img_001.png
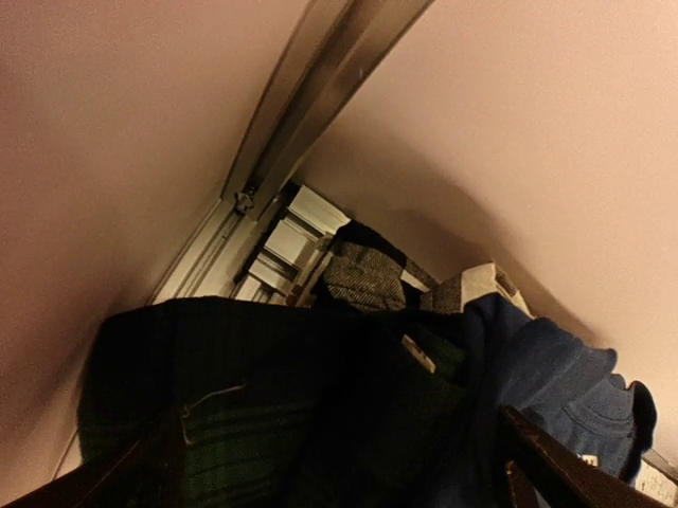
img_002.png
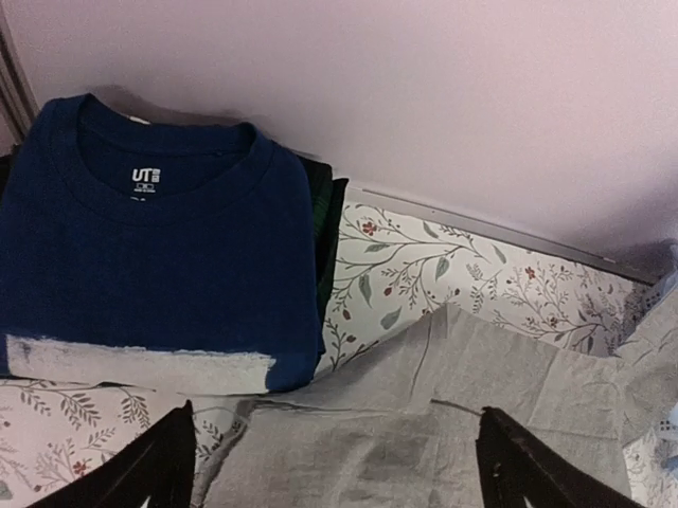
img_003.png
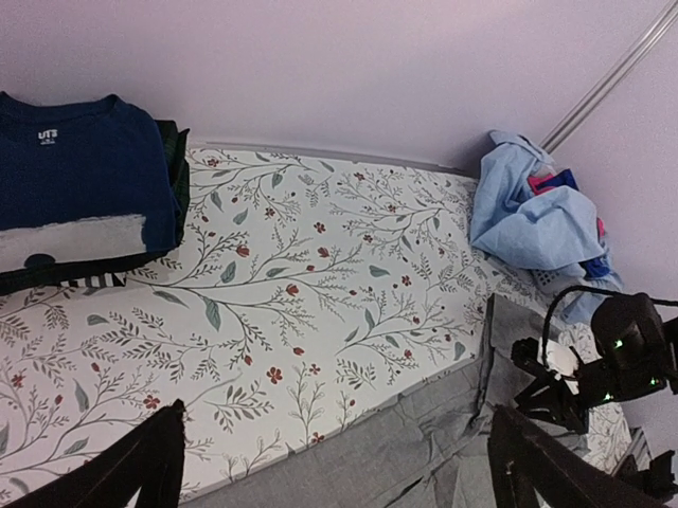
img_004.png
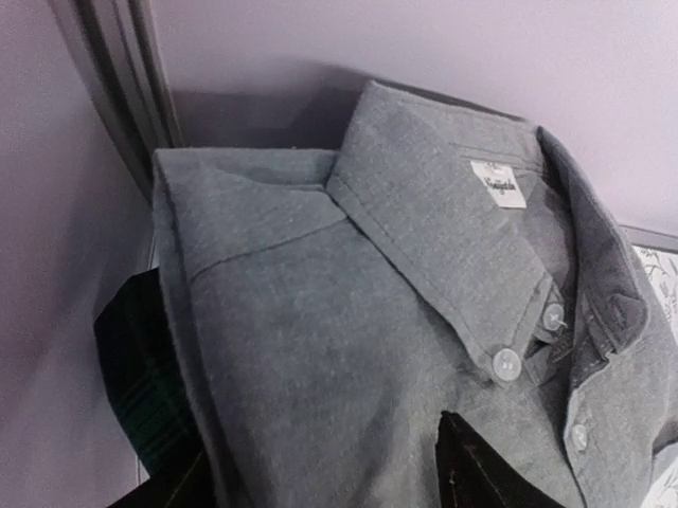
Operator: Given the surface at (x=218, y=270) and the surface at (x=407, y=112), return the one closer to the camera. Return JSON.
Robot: {"answer": "surface at (x=218, y=270)"}
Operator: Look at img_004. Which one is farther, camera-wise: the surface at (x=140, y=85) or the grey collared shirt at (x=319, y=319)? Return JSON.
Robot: {"answer": "surface at (x=140, y=85)"}
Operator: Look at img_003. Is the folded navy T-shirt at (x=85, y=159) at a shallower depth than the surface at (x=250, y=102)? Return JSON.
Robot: {"answer": true}
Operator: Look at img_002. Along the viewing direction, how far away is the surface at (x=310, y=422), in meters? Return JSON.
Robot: {"answer_m": 0.284}
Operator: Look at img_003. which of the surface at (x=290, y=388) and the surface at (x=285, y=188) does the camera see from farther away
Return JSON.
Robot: {"answer": "surface at (x=285, y=188)"}
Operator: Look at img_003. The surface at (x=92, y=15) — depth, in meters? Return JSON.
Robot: {"answer_m": 0.276}
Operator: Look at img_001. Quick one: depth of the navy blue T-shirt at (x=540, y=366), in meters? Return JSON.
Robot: {"answer_m": 0.096}
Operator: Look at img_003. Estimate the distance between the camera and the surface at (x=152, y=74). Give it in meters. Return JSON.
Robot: {"answer_m": 0.375}
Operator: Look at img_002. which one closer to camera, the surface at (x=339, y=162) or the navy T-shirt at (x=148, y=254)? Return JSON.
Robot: {"answer": "navy T-shirt at (x=148, y=254)"}
